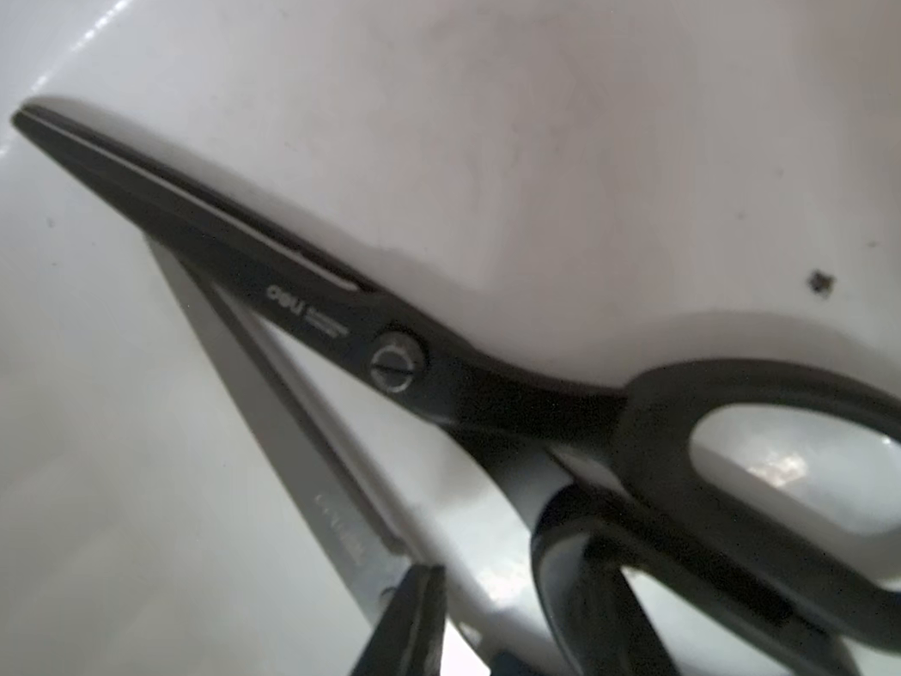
(1) Exercise: find the lateral displacement from the fingertips to the black-handled scissors at (394, 368). (in mm) Digits only. Positive means left.
Solution: 19
(2) Where does the dark-blue-handled steel scissors at (267, 414) sit relative to the end effector, in its frame, along all three axes (mm)? Digits only. Count left and up and forward as positive.
Solution: [45, 15, 24]
(3) How far is the black-handled scissors at (394, 368) in front of your fingers, counting only the direction they point (mm)? Digits only.
Solution: 18
(4) How far is the black-handled scissors at (394, 368) displaced vertically from the end effector's aim, in the end effector frame (mm)? Digits only. Use signs: + is up.
Solution: 29
